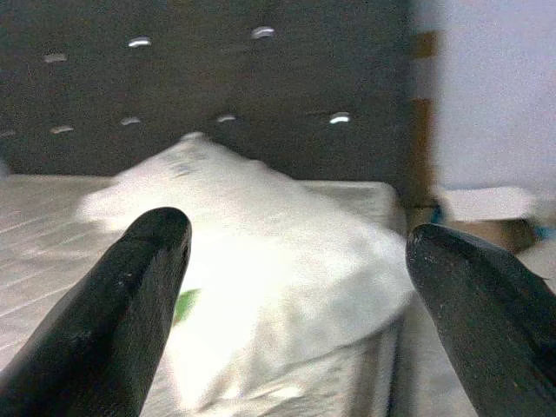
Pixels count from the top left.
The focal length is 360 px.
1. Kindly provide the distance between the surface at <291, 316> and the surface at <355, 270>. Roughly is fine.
4 inches
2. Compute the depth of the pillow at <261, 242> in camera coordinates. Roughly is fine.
18 inches
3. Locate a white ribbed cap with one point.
Not in the image
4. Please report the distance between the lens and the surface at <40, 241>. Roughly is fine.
33 inches
